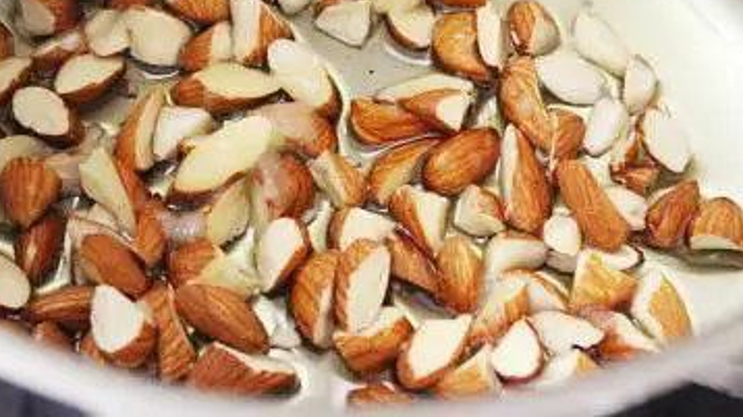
Next, the distance between the pile of almonds at pixel 279,181 and the sliced almond at pixel 524,183. Give it in centimeters.
5

depth from camera for the pile of almonds
Give it in centimeters.
45

Checking: how far is the halved almond at pixel 225,88 from the point at 135,262? Give it in centimeters.
4

Is the halved almond at pixel 225,88 out past 20 cm from the camera? Answer yes or no.
Yes.

Find the distance between the point at 52,283 and the point at 63,65. Give it in centimeters.
5

